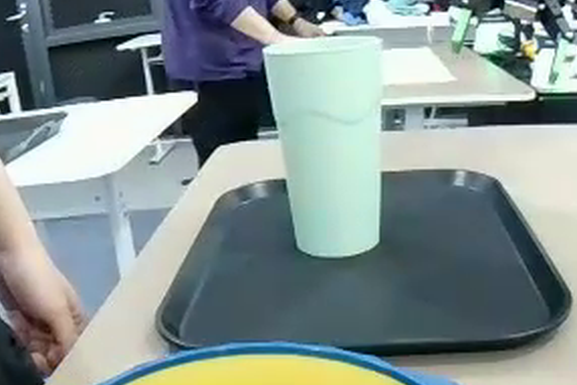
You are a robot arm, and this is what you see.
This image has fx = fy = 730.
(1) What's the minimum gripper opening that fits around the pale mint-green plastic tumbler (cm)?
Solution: 7.1
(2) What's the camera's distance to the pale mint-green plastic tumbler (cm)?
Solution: 48.7
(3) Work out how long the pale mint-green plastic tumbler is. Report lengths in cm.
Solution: 16.2
